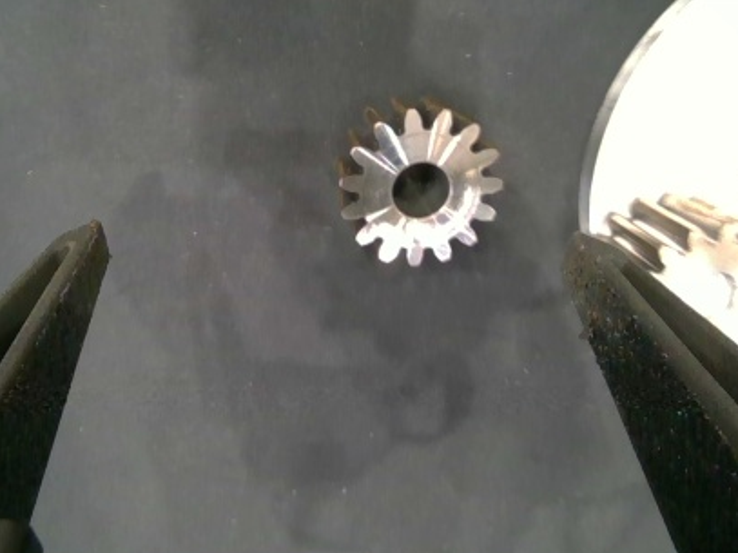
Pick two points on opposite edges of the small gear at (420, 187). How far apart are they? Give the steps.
Real span ≈ 3.9 cm
Endpoints: (398, 254), (446, 110)
Span in pixels = √((446 - 398)² + (254 - 110)²) = 152 px
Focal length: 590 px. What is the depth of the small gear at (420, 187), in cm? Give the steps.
Depth = focal length × real span / span in pixels = 590 × 3.9 / 152 = 15.1 cm
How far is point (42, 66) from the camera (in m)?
0.162
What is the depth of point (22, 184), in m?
0.175
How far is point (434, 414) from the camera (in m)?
0.210
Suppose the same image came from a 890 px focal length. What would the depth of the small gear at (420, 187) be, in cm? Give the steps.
Depth = focal length × real span / span in pixels = 890 × 3.9 / 152 = 22.8 cm
